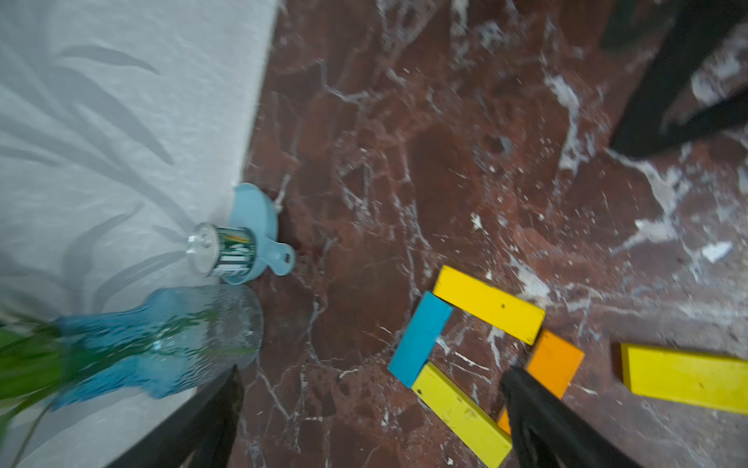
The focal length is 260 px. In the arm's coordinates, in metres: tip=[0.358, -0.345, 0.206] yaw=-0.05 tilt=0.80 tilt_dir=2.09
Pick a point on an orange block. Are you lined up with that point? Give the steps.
Orange block: pixel (556, 361)
Where the gripper would land, going straight down: (466, 319)
Gap right in the picture: about 0.069 m
Gap up in the picture: about -0.026 m
Picture right, in the arm's axes = (cos(yaw), sin(yaw)) = (cos(-0.05), sin(-0.05)) = (0.999, -0.050)
Picture up, in the arm's axes = (-sin(yaw), cos(yaw)) = (0.050, 0.999)
Move = gap right * picture right + gap up * picture up = 0.069 * (0.999, -0.050) + (-0.026) * (0.050, 0.999) = (0.068, -0.029) m
New position = tip + move = (0.358, -0.345) + (0.068, -0.029) = (0.426, -0.374) m
Length of the move = sqrt(0.068^2 + (-0.029)^2) = 0.074 m
Lined up (within 0.02 m)? 0.074 >= 0.02, so no
